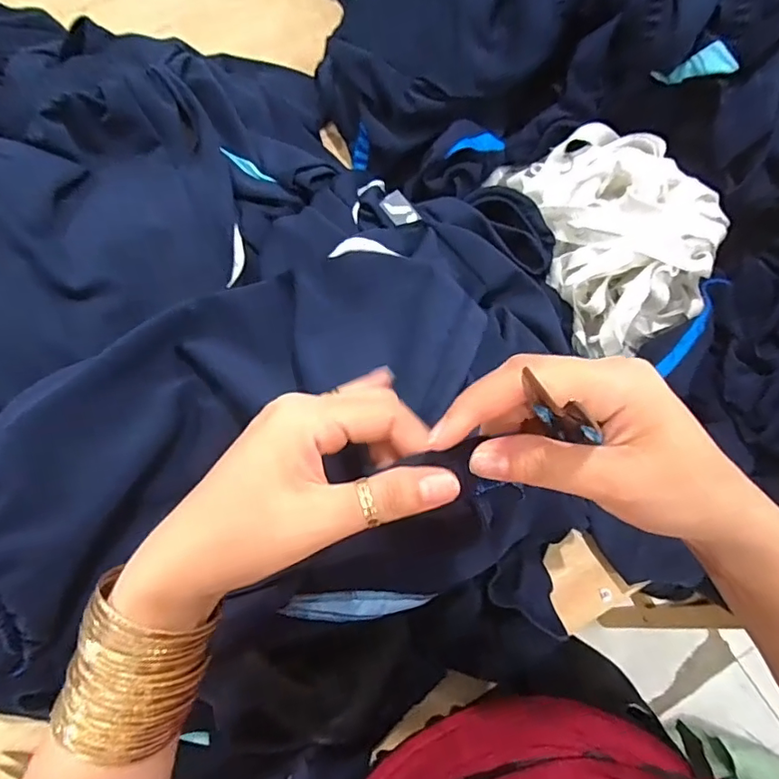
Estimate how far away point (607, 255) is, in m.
0.46
